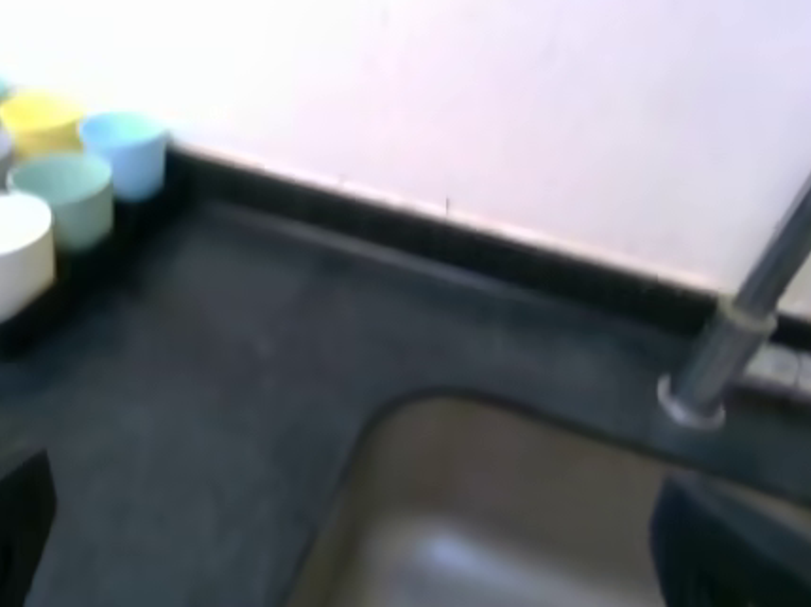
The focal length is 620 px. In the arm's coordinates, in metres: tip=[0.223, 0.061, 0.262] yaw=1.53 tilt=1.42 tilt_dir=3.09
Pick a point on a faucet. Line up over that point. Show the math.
Faucet: pixel (736, 358)
Spot straight below the gripper: below the image
Error right in the image ≈ 0.273 m
Error up in the image ≈ 0.250 m
Image right, in the arm's axes = (cos(yaw), sin(yaw)) = (cos(1.53), sin(1.53)) = (0.041, 0.999)
Image up, in the arm's axes = (-sin(yaw), cos(yaw)) = (-0.999, 0.041)
Move = error right × image right + error up × image up = 0.273 × (0.041, 0.999) + 0.250 × (-0.999, 0.041) = (-0.239, 0.283) m
New position = tip + move = (0.223, 0.061) + (-0.239, 0.283) = (-0.016, 0.344) m
Length of the move = √((-0.239)² + 0.283²) = 0.370 m
Lined up before moving (within 0.02 m)? 0.370 ≥ 0.02, so no
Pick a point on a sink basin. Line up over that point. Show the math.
Sink basin: pixel (492, 513)
Spot straight below the gripper: below the image
Error right in the image ≈ 0.118 m
Error up in the image ≈ 0.192 m
Image right, in the arm's axes = (cos(yaw), sin(yaw)) = (cos(1.53), sin(1.53)) = (0.041, 0.999)
Image up, in the arm's axes = (-sin(yaw), cos(yaw)) = (-0.999, 0.041)
Move = error right × image right + error up × image up = 0.118 × (0.041, 0.999) + 0.192 × (-0.999, 0.041) = (-0.187, 0.126) m
New position = tip + move = (0.223, 0.061) + (-0.187, 0.126) = (0.036, 0.187) m
Length of the move = √((-0.187)² + 0.126²) = 0.225 m
Lined up before moving (within 0.02 m)? 0.225 ≥ 0.02, so no
